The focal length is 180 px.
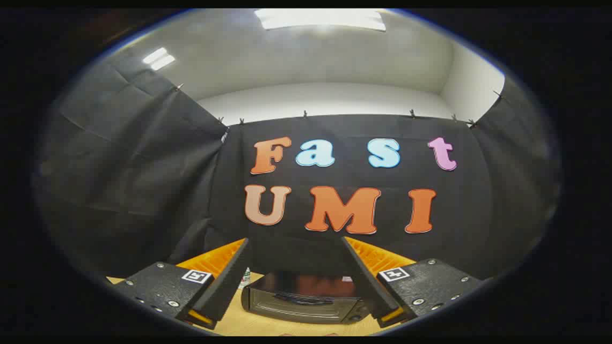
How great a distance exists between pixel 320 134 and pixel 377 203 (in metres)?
0.568

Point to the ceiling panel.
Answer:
(320, 19)

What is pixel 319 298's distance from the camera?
0.410 metres

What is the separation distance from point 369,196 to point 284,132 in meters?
0.707

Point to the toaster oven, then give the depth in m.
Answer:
[304, 301], 0.388 m

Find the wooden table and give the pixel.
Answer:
(270, 327)

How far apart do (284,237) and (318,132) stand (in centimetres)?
74.9

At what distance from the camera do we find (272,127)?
118.8 centimetres

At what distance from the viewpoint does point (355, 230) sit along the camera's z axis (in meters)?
0.840

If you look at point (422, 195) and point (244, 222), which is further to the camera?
point (244, 222)

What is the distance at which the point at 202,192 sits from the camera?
1149 mm

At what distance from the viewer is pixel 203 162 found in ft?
3.712

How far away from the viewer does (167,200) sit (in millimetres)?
863

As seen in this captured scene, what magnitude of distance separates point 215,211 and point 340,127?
1105 millimetres

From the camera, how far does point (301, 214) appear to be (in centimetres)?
95.3

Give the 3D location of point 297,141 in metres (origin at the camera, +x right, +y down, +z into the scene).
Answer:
(-0.054, -0.219, 1.091)

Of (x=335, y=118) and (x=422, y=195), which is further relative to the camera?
(x=335, y=118)

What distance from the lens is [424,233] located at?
71.5 centimetres

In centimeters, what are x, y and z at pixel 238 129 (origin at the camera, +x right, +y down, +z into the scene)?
(-53.6, -39.2, 129.5)
